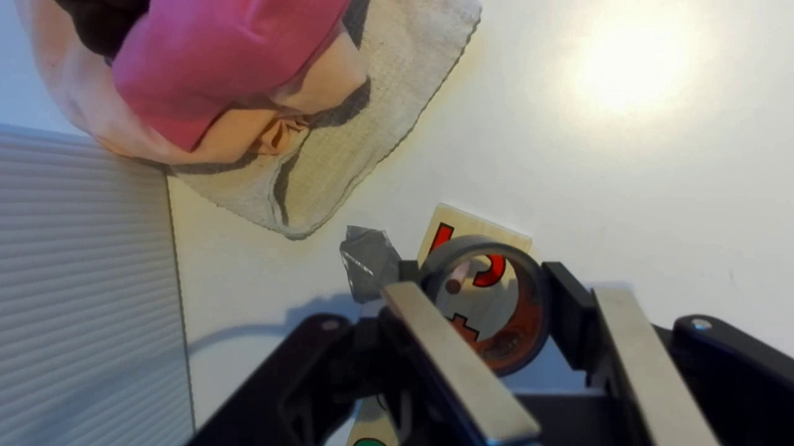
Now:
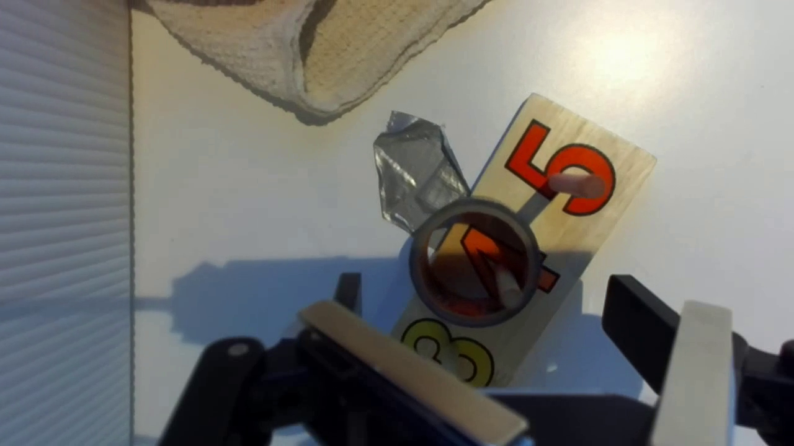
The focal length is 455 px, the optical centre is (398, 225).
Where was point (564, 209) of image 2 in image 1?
[474, 283]
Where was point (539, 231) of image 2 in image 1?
[458, 303]
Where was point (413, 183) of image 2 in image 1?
[371, 273]
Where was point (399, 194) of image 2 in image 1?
[362, 282]
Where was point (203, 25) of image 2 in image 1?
[213, 186]
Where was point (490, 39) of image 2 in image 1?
[407, 167]
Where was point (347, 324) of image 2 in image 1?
on the gripper
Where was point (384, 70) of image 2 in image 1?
[338, 197]
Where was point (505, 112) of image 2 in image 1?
[426, 216]
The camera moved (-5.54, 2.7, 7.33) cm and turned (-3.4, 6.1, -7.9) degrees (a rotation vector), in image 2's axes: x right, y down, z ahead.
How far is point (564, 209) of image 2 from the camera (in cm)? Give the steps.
Same point in image 1: (474, 283)
Lens distortion: small
With the camera's turn undone = (474, 283) rotated by (3.4, -6.1, 7.9) degrees = (418, 262)
Disparity in x = 418 - 564 = -146 px
Pixels from centre = 418 - 398 = 20 px
Depth = (focal length × move right - pixels from centre × move ahead) / disparity = (455 × (-5.54) - 20 × 7.33) / (-146) = (-2520.7 - 146.6) / (-146) = -2667.3 / (-146) = 18.3 cm
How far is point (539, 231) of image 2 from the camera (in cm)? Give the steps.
Same point in image 1: (458, 303)
Lens distortion: small
With the camera's turn undone = (458, 303) rotated by (3.4, -6.1, 7.9) degrees = (400, 279)
Disparity in x = 400 - 539 = -139 px
Pixels from centre = 400 - 398 = 2 px
Depth = (focal length × move right - pixels from centre × move ahead) / disparity = (455 × (-5.54) - 2 × 7.33) / (-139) = (-2520.7 - 14.66) / (-139) = -2535.36 / (-139) = 18.2 cm
